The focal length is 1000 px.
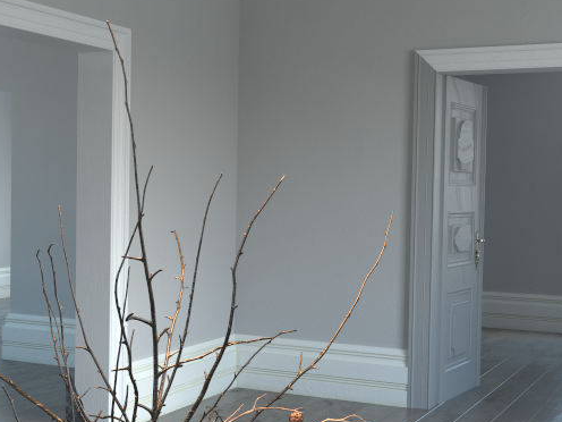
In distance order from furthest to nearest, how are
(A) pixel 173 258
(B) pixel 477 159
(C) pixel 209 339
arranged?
(B) pixel 477 159, (C) pixel 209 339, (A) pixel 173 258

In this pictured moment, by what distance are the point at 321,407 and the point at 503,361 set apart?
245 centimetres

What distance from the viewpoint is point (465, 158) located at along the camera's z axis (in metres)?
6.67

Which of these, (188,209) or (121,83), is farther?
(188,209)

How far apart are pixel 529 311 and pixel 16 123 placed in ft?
17.4

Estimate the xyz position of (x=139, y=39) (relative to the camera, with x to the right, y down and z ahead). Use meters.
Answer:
(-0.79, -0.96, 5.61)

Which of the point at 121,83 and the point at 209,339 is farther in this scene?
the point at 209,339

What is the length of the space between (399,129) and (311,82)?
675 mm

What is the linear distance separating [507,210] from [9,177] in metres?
5.69

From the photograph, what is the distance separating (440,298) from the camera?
641 cm

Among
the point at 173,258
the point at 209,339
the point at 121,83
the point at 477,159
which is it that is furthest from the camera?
the point at 477,159

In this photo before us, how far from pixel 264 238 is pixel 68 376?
5408 mm

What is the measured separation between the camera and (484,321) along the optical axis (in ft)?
33.3

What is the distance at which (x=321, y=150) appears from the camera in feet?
21.5

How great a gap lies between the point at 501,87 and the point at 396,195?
418cm

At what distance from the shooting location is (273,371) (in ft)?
21.8

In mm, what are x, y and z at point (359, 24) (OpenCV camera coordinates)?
(493, -1178, 6425)

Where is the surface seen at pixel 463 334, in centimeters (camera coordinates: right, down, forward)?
(121, 82, 676)

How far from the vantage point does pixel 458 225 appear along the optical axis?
21.8ft

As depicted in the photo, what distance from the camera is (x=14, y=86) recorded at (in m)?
7.54

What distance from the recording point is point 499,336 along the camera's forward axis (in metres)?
9.53

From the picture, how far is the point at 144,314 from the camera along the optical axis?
5.73 meters
